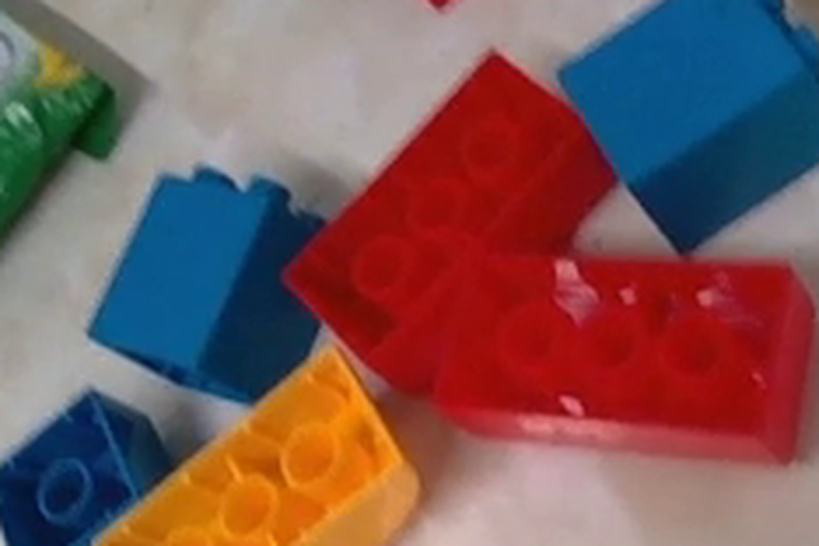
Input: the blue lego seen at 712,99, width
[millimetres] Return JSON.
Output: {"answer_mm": 42}
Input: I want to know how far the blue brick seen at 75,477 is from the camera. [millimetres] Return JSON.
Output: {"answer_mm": 284}
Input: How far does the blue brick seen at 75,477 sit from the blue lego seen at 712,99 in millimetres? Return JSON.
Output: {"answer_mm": 152}
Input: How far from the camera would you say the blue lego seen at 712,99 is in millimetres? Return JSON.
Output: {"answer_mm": 244}
